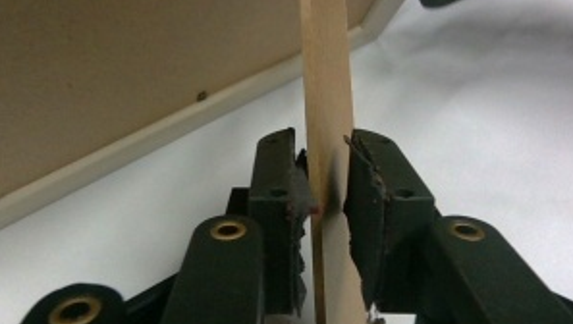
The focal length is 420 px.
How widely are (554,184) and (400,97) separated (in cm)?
8.7

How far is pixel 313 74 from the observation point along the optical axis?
9.1 centimetres

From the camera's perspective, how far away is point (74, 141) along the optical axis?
172 millimetres

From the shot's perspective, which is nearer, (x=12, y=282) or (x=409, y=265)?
(x=409, y=265)

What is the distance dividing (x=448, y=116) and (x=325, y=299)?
0.173m

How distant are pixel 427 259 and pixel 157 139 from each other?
161mm

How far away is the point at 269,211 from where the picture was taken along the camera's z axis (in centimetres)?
7.7

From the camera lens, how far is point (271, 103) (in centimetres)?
23.1

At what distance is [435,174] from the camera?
0.674 feet

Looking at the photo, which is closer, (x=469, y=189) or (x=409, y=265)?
(x=409, y=265)

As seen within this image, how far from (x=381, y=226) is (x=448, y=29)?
0.757 ft

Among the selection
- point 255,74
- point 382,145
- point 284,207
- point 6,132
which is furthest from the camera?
point 255,74

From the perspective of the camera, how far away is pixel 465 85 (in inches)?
9.43

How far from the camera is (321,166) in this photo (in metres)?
0.088

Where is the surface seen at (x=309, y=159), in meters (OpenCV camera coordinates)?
(0.005, -0.001, 0.088)

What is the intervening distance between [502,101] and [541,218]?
0.240ft

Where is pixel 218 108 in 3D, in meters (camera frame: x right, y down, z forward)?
(-0.035, -0.028, 0.216)

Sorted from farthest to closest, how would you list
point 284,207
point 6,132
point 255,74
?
point 255,74 > point 6,132 > point 284,207

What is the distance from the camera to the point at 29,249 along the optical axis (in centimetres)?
18.3

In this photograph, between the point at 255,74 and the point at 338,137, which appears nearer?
the point at 338,137

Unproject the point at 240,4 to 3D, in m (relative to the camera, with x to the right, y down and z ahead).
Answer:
(-0.018, -0.060, 0.158)

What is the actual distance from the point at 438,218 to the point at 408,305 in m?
0.019

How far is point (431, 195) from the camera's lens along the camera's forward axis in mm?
76
